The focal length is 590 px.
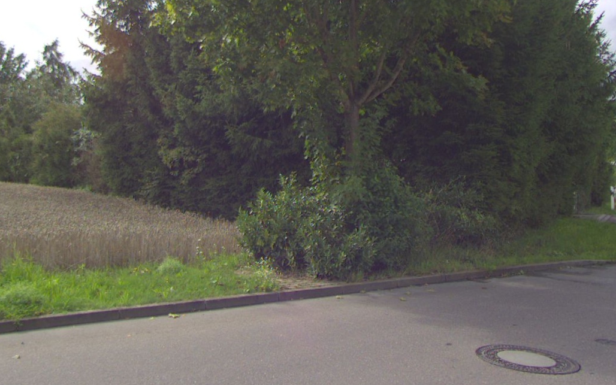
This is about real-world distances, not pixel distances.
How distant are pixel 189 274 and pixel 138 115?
13456mm

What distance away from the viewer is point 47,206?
40.4ft

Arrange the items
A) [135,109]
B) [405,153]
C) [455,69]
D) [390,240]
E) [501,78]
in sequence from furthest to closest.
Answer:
[135,109]
[405,153]
[501,78]
[455,69]
[390,240]

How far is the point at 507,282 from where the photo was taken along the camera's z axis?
875 cm

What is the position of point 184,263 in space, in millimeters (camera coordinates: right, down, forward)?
(-1787, 978, 8353)

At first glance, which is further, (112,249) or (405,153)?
(405,153)

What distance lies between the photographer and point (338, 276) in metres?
8.07

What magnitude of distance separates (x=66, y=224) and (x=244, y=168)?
276 inches

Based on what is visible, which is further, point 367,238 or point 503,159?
point 503,159

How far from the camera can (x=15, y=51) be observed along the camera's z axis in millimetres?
42044

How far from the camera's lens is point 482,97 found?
11.7 meters

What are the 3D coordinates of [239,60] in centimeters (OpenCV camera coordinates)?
(-97, -177, 817)

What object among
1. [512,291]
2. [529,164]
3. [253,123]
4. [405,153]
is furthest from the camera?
[253,123]

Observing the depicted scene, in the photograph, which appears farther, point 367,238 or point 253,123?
point 253,123

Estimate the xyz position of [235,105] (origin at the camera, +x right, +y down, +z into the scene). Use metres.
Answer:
(-1.83, -2.08, 14.50)

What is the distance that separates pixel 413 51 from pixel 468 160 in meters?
2.25

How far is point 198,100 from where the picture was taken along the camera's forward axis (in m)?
14.9

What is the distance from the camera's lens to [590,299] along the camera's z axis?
25.9ft

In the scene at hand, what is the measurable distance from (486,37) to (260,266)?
17.8 ft

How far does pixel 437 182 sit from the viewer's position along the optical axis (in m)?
12.1

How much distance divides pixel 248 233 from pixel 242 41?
120 inches

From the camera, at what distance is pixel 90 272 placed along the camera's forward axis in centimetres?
689

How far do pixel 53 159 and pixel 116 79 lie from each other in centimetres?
608
